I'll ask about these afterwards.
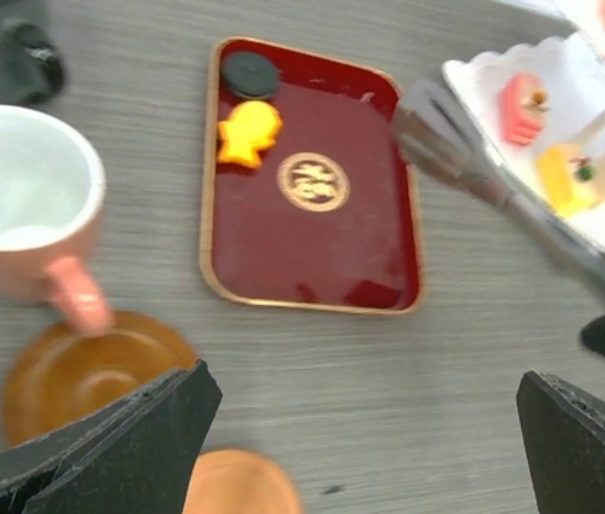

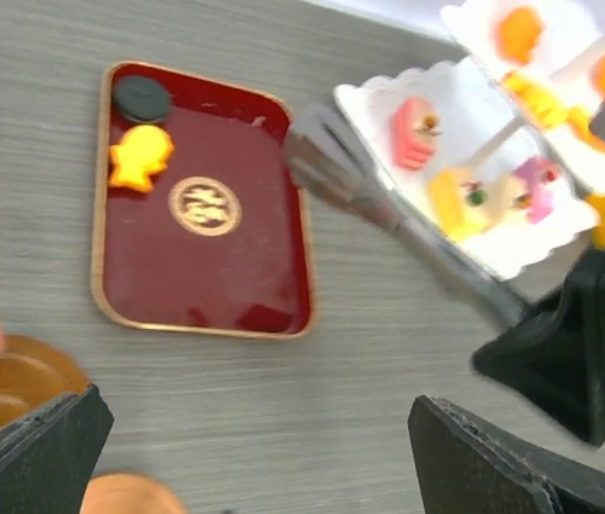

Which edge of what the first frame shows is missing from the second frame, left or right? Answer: left
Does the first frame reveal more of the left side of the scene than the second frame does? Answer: yes
